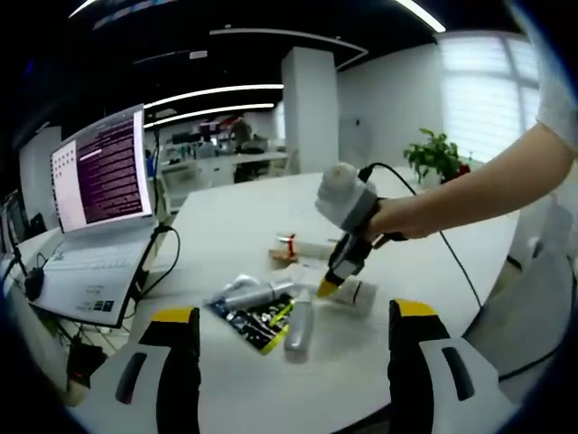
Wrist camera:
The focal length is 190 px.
[request] How far from the camera would you say the spot at pixel (208, 353) is in centimeters? Use a full sentence.
[reply] The spot at pixel (208, 353) has a depth from the camera of 21.0 cm.
[request] Please report how much more distance separates the camera from the spot at pixel (348, 74) than from the spot at pixel (439, 249). (in centimeters) Use a full sentence.
[reply] The camera's distance to the spot at pixel (348, 74) is greater than its distance to the spot at pixel (439, 249) by 266.1 cm.
[request] Is it the spot at pixel (175, 245) or the spot at pixel (292, 89) that's farther from the camera? Use a full sentence.
[reply] Between the spot at pixel (175, 245) and the spot at pixel (292, 89), the greater distance from the camera belongs to the spot at pixel (292, 89).
[request] is the spot at pixel (247, 223) closer than 98 cm to the camera
Answer yes or no.
[reply] yes
[request] How far off is the spot at pixel (281, 225) from whoever took this picture in centimeters? Use a full sentence.
[reply] From the lens, the spot at pixel (281, 225) is about 59.8 cm away.
[request] From the spot at pixel (281, 225), how far is the spot at pixel (208, 353) in centimeters? Use a full sentence.
[reply] distance from the spot at pixel (281, 225) to the spot at pixel (208, 353) is roughly 43.4 cm
